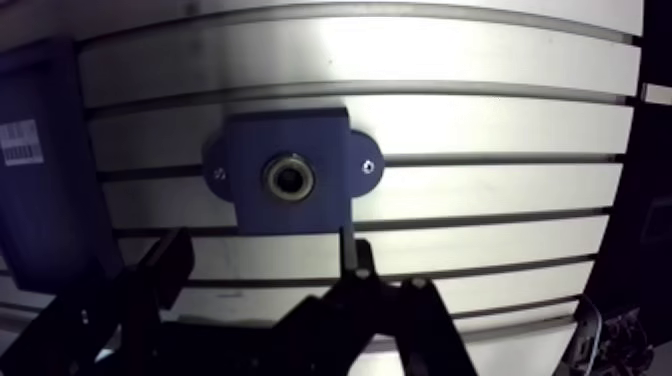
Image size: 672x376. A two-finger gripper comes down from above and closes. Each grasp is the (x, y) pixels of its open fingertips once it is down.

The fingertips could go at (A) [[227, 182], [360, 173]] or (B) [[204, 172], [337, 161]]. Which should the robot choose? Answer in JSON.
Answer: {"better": "A", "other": "finger_hits_object"}

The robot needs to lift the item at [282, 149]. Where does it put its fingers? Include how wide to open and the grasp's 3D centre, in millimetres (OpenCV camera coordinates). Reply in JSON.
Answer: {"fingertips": [[224, 170], [361, 166]], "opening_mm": 90, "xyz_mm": [-26, -20, 247]}

